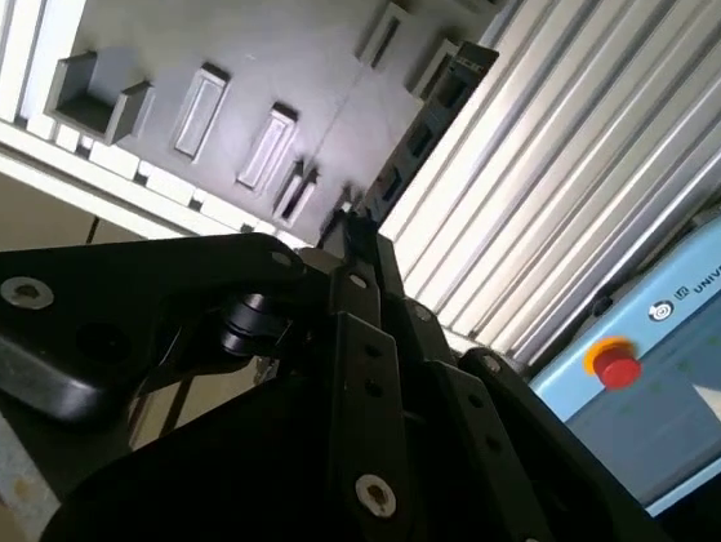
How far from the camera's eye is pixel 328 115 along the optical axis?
12.61 inches

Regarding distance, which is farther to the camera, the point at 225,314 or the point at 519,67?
the point at 519,67

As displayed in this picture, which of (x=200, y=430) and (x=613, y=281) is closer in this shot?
(x=200, y=430)

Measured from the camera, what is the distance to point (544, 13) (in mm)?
307

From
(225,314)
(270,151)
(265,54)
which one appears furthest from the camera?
(270,151)

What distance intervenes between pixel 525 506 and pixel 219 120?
11.76 inches

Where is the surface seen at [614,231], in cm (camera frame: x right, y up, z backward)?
(18.7, 2.9, -37.9)

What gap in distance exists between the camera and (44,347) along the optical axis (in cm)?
6.3

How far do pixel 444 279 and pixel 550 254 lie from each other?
0.264 feet

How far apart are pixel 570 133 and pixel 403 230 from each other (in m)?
0.13

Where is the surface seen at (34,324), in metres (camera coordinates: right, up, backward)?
(-0.043, -0.007, -0.065)

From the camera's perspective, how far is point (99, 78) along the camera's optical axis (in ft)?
0.99

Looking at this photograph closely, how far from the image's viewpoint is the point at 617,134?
1.131ft

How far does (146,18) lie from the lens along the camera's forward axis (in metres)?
0.29

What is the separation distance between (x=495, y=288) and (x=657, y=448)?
21.1cm

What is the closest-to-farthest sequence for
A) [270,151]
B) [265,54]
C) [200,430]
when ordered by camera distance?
1. [200,430]
2. [265,54]
3. [270,151]

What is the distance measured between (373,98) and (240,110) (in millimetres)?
83

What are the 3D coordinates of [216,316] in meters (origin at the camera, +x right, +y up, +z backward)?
(-0.029, -0.009, -0.101)

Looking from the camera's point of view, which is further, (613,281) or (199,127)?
(613,281)

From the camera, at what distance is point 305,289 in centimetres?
10.8

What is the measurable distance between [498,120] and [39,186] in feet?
1.02

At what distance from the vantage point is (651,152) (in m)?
0.35

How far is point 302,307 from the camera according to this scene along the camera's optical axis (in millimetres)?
105
